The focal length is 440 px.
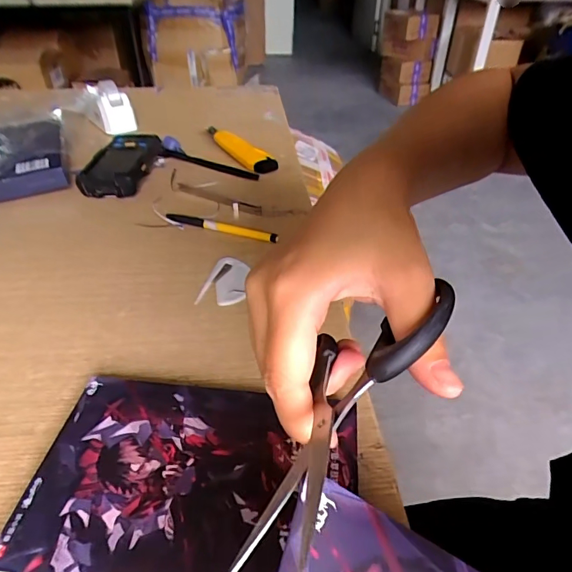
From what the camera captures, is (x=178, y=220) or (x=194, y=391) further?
(x=178, y=220)

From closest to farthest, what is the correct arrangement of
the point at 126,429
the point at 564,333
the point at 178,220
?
the point at 126,429 < the point at 178,220 < the point at 564,333

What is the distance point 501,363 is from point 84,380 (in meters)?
1.339

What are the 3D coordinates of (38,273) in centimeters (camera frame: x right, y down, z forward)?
(-24.4, -1.2, 43.8)

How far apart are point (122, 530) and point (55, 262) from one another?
30.7 cm

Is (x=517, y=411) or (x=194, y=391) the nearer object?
(x=194, y=391)

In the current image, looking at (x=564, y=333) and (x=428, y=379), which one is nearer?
(x=428, y=379)

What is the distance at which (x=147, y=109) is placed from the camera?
99.6cm

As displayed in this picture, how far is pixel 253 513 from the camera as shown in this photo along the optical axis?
241 mm

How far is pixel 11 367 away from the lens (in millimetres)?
344

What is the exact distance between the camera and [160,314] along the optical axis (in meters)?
0.395

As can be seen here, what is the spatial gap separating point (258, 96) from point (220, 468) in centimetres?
84.3

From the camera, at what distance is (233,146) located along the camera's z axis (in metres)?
0.674

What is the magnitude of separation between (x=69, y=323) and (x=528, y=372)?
1354 millimetres

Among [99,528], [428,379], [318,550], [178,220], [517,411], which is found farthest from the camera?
[517,411]

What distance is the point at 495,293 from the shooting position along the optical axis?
1.654m

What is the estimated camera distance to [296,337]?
0.172 meters

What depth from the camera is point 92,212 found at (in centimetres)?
53.8

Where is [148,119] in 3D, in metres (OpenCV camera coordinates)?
(-0.309, -0.376, 1.002)

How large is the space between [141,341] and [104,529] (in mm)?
160

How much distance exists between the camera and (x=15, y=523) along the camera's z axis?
237 mm

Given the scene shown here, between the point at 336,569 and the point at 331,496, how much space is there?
0.020 metres

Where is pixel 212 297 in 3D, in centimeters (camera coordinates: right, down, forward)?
(-6.8, 1.1, 41.2)
